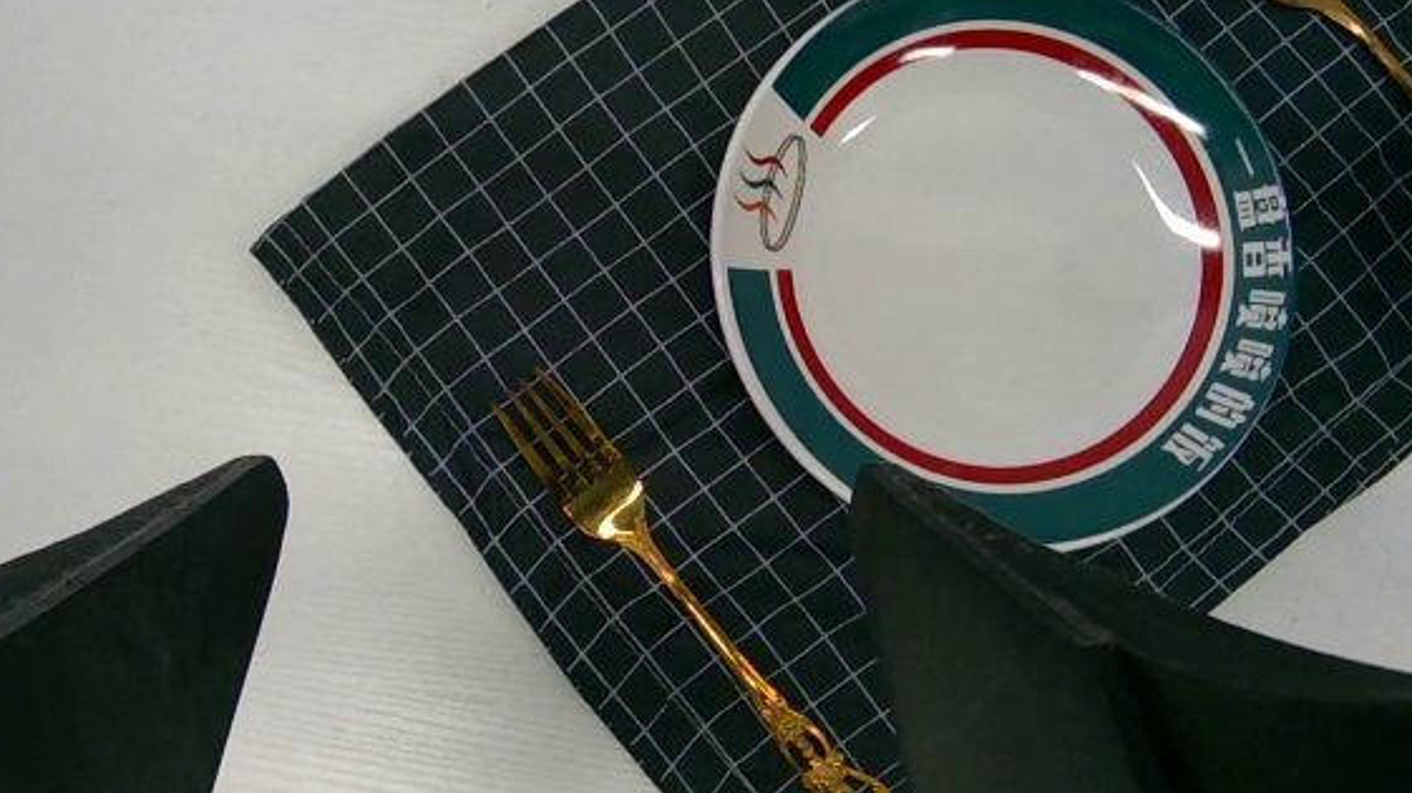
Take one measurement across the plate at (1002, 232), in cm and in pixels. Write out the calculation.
Physical size ≈ 19.6 cm
Edge pixels: (721, 183), (1289, 315)
Apparent size = √((1289 - 721)² + (315 - 183)²) = 583 px
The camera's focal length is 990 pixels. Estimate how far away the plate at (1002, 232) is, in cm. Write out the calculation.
Distance from the camera = focal length · physical size / apparent size = 990 · 19.6 / 583 = 33.3 cm
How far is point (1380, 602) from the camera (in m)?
0.34
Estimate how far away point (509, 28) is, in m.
0.35
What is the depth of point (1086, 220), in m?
0.34
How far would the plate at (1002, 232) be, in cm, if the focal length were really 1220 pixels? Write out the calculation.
Distance from the camera = focal length · physical size / apparent size = 1220 · 19.6 / 583 = 41.0 cm
